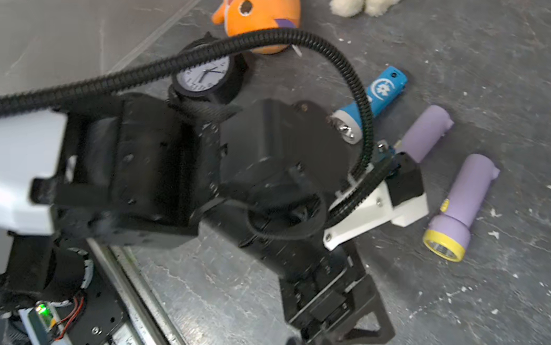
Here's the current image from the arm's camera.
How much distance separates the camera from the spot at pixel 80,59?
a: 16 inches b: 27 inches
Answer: b: 27 inches
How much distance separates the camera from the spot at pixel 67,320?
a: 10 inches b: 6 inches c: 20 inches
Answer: c: 20 inches
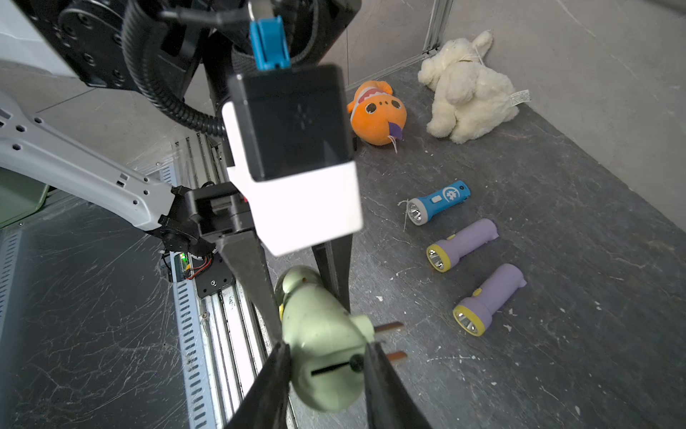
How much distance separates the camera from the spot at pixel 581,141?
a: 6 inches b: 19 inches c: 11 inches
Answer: b: 19 inches
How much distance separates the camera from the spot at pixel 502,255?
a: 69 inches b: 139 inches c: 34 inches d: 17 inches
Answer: d: 17 inches
